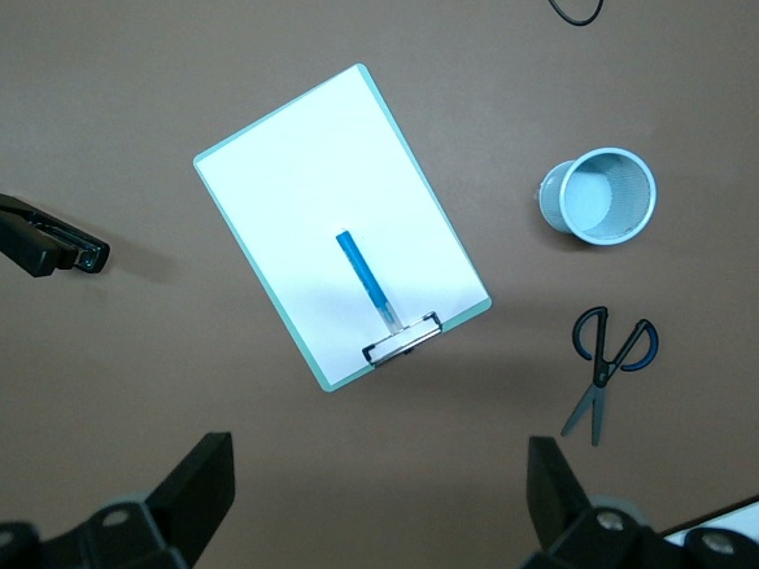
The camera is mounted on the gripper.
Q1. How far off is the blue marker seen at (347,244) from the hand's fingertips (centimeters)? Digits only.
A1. 40.8

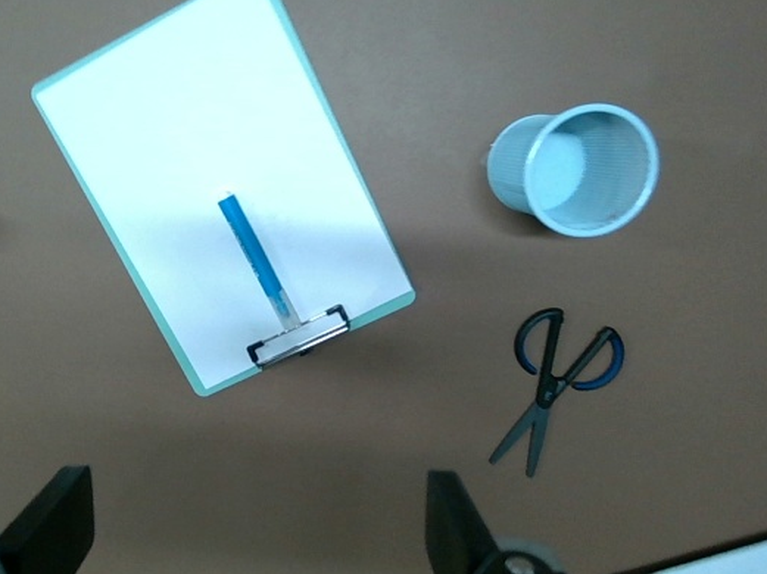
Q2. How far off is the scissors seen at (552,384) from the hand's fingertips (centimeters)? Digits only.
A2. 42.4

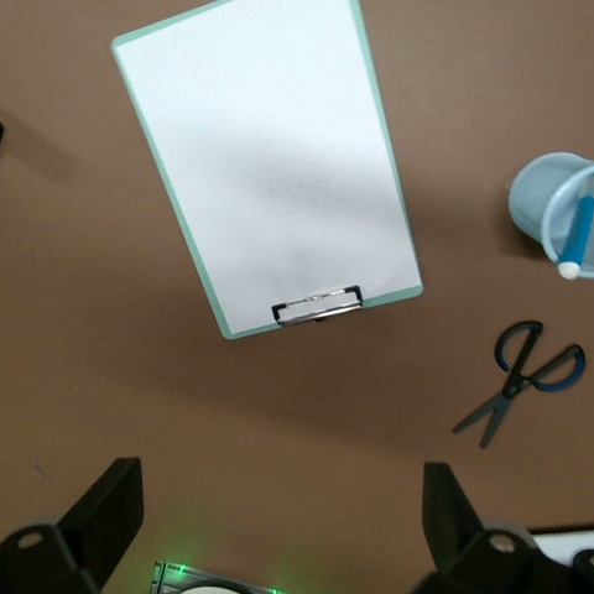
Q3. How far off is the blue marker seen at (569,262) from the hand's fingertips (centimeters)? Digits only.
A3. 29.2

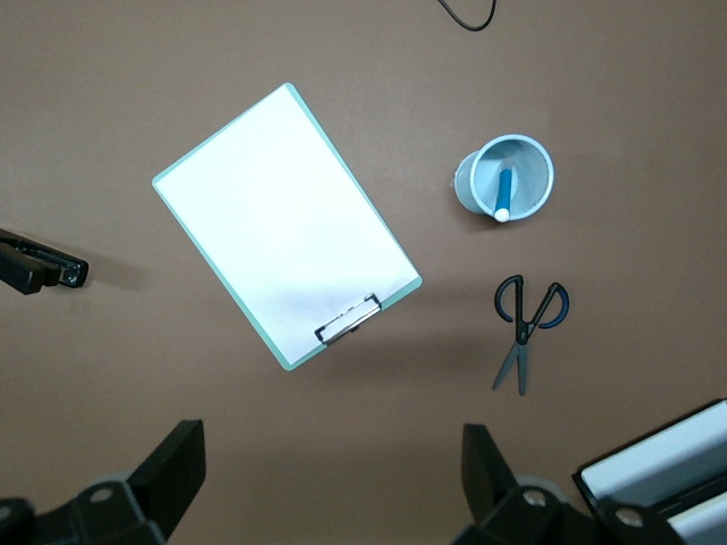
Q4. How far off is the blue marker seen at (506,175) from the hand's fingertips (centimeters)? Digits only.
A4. 42.6

